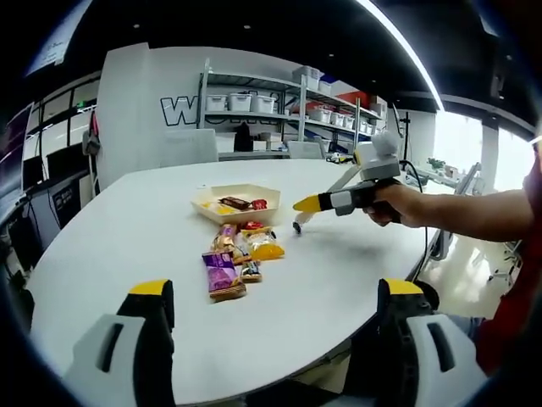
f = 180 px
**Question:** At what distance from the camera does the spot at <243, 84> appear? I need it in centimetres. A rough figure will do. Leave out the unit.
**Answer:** 233

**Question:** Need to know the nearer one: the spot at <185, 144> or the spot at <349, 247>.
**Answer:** spot at <349, 247>

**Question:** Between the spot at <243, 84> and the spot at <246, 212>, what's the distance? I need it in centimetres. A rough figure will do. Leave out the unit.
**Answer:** 278

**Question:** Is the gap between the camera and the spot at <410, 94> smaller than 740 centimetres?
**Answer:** yes

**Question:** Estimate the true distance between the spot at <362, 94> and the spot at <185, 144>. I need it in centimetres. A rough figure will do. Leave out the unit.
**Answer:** 461

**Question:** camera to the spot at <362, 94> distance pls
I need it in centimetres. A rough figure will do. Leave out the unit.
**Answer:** 369

